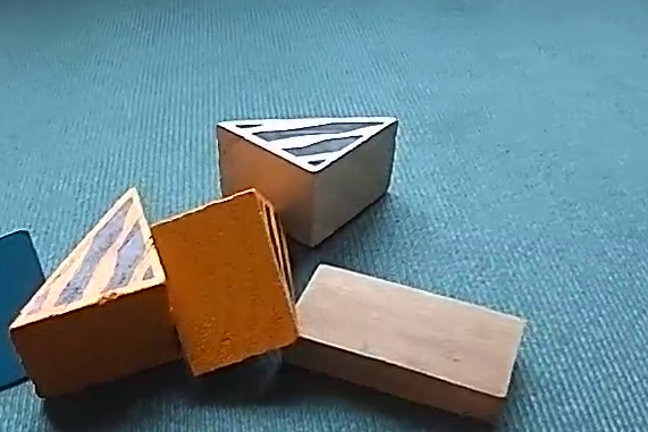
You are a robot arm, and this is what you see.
<question>From the camera's view, does putting your hand on the left side of the small plain wooden block at 421,347 and pushing move the small plain wooden block at 421,347 toward the brown block at 226,261?
a. yes b. no</question>
<answer>b</answer>
<question>If this image were a map with north pointing down, which of the small plain wooden block at 421,347 or the brown block at 226,261 would lie further north?
a. the small plain wooden block b. the brown block</question>
<answer>a</answer>
<question>Ranking the objects by how close they appear to the image's bottom edge, closest first, does the brown block at 226,261 rank above the small plain wooden block at 421,347?
a. yes b. no</question>
<answer>b</answer>
<question>If I exchange the positions of the brown block at 226,261 and the small plain wooden block at 421,347, which way does the small plain wooden block at 421,347 travel in this photo, left or right?
a. right b. left</question>
<answer>b</answer>
